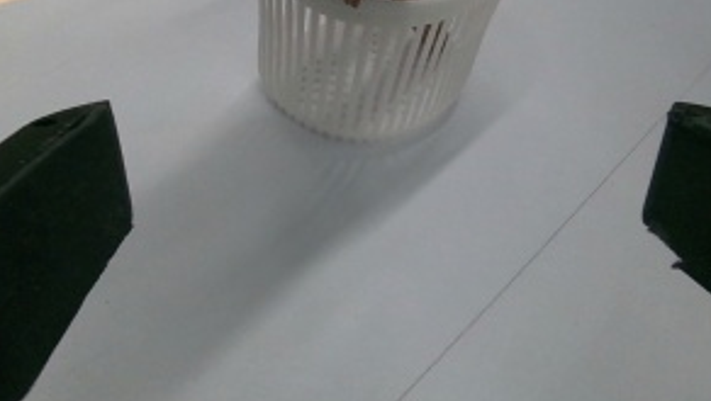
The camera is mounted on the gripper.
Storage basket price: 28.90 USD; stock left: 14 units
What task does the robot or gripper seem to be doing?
It seems to be approaching a white slotted basket, perhaps to pick it up or work with what's in it.
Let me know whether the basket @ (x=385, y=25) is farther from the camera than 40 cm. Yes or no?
no
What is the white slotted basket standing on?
a pale, flat surface
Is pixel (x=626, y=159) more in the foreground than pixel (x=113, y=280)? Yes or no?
no
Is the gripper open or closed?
it is open
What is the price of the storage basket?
The storage basket costs 28.90 USD.
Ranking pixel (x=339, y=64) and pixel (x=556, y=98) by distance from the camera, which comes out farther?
pixel (x=556, y=98)
